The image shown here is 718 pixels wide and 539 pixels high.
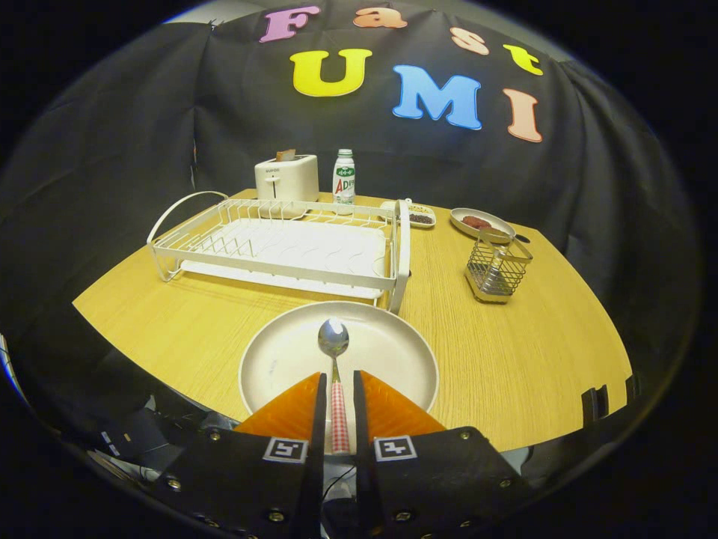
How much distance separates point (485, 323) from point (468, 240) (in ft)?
1.04

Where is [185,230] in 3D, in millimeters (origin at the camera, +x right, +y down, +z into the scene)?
(-329, -91, 380)

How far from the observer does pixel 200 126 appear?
720mm

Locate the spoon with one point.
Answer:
[333,339]

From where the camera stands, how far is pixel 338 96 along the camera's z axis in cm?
68.0

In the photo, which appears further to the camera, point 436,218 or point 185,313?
point 436,218

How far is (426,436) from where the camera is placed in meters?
0.07

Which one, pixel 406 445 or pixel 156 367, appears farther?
pixel 156 367

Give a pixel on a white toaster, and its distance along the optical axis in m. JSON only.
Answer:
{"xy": [286, 178], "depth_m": 0.510}

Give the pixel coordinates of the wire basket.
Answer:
(497, 271)

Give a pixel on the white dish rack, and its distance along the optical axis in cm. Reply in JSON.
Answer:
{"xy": [277, 251], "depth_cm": 43.6}

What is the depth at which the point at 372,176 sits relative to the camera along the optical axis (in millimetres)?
850

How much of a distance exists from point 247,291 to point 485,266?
404 mm

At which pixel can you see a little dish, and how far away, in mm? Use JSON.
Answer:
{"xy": [421, 217], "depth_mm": 629}

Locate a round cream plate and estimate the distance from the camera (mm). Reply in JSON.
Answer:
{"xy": [277, 359], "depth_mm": 235}

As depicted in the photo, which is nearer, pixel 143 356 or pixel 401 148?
pixel 143 356

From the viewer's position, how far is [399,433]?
0.07 meters

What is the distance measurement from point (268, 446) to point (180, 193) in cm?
113.2

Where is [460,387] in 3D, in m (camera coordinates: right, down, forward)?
(0.113, 0.144, 0.221)

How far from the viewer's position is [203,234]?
0.45 meters

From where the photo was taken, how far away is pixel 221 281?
1.174 ft

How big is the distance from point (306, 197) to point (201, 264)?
0.33 metres

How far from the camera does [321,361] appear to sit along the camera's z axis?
0.24 m
